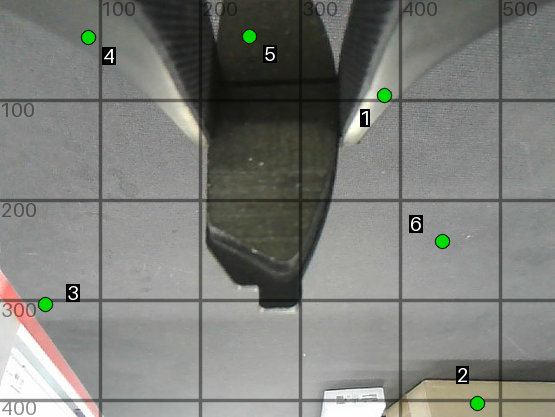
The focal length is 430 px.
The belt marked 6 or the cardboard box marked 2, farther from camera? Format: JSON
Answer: {"answer": "cardboard box"}
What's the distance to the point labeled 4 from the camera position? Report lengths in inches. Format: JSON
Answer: {"answer_in": 2.7}
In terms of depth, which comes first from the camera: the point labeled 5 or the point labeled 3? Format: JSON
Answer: {"answer": "point labeled 5"}
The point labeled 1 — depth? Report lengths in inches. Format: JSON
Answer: {"answer_in": 3.4}
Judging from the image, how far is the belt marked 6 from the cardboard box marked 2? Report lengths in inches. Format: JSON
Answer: {"answer_in": 23.5}
